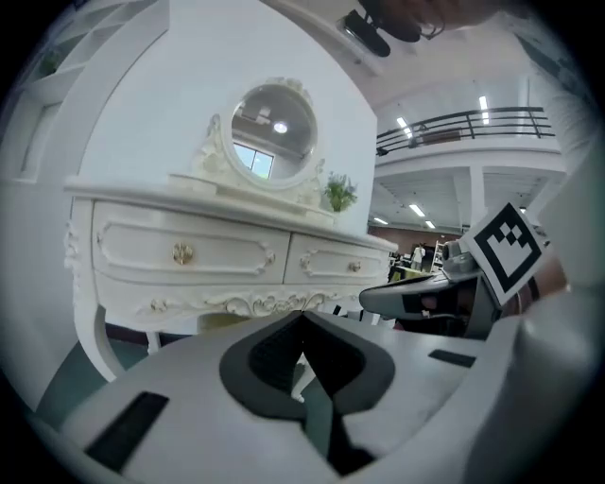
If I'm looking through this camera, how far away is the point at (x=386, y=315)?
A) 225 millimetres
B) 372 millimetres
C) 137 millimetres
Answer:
C
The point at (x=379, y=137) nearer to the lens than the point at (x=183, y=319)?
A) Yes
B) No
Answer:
B
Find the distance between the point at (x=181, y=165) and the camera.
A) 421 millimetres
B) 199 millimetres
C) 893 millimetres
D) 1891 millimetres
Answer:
A
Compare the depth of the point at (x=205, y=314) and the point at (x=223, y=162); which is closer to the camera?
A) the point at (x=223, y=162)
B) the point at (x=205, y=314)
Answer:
B
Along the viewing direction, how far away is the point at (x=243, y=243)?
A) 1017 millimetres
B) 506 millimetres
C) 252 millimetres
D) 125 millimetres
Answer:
C
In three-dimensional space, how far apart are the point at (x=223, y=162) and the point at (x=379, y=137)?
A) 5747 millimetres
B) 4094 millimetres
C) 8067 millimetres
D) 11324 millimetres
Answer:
B
